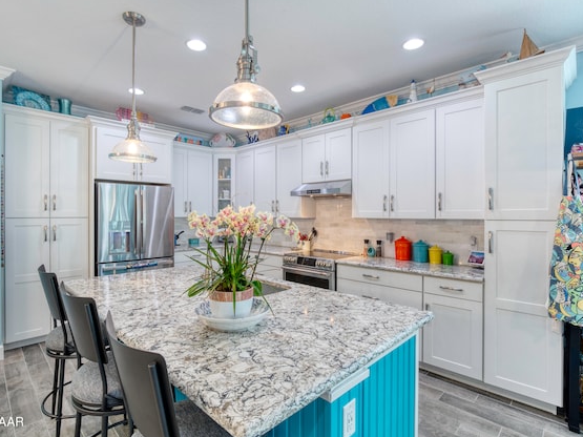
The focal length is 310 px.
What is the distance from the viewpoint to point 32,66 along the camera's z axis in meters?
2.82

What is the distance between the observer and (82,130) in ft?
11.8

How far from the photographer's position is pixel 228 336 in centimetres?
132

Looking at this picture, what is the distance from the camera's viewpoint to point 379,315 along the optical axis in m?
1.60

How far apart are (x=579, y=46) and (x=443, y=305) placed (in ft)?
7.54

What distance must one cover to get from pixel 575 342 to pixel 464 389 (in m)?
0.86

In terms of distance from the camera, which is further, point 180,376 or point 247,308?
point 247,308

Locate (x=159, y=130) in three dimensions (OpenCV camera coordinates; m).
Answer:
(-1.77, -1.16, 4.10)

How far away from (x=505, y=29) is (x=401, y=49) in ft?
2.37

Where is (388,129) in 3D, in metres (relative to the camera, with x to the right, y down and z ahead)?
(1.02, -0.94, 3.40)

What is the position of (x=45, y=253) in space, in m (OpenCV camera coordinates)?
(-2.71, 0.39, 3.33)

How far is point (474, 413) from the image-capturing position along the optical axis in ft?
7.65

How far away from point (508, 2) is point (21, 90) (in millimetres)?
4442

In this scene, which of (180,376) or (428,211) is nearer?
(180,376)

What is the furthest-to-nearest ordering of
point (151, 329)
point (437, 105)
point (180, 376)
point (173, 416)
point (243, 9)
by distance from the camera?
point (437, 105) → point (243, 9) → point (151, 329) → point (180, 376) → point (173, 416)

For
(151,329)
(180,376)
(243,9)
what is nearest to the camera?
(180,376)

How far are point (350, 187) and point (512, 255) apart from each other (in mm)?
1711

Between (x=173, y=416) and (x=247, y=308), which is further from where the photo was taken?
(x=247, y=308)

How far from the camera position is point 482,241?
3037mm

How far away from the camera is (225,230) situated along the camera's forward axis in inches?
52.9

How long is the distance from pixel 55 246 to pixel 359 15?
375cm

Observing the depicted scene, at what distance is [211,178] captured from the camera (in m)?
5.02

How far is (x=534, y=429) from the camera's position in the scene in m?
2.17
